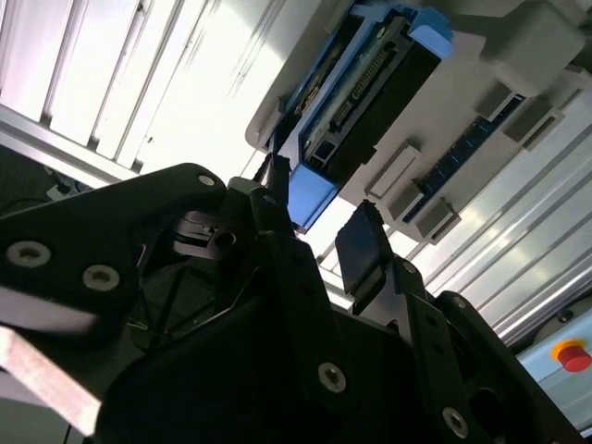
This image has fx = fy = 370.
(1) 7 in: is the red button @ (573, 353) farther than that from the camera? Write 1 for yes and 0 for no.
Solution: 1
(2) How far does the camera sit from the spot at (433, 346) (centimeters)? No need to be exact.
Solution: About 8 cm from the camera.
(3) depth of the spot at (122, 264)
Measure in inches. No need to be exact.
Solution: Somewhere near 3 in.
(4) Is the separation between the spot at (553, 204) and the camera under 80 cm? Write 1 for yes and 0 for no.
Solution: 1
